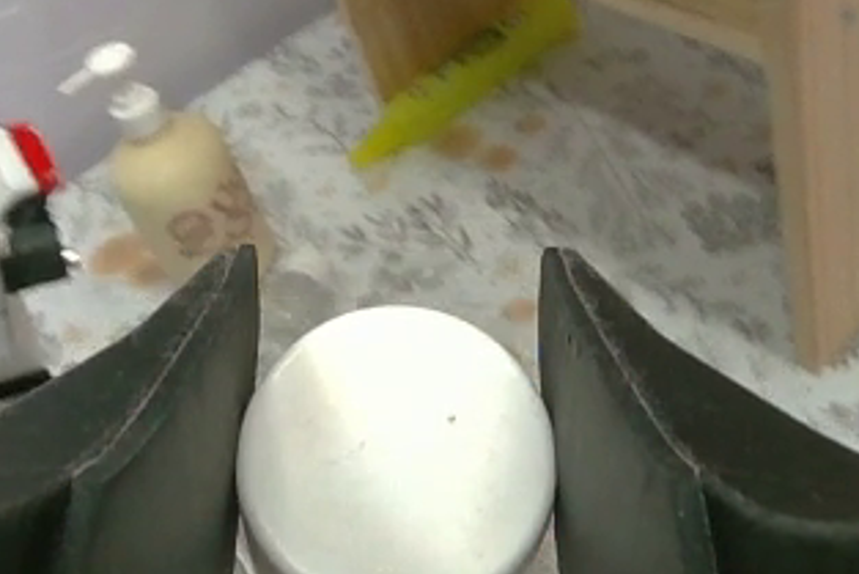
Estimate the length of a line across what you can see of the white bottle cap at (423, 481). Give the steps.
True size: about 3.6 cm
Opposite edges: (237, 481), (552, 481)
Size in the image = 552 - 237 = 315 px
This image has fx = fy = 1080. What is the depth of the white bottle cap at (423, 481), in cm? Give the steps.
Depth = focal length * true size / size in the image = 1080 * 3.6 / 315 = 12.3 cm
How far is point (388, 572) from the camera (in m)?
0.115
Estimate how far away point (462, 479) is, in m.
0.123
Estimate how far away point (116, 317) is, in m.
0.750
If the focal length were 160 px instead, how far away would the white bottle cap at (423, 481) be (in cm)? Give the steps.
Depth = focal length * true size / size in the image = 160 * 3.6 / 315 = 1.8 cm
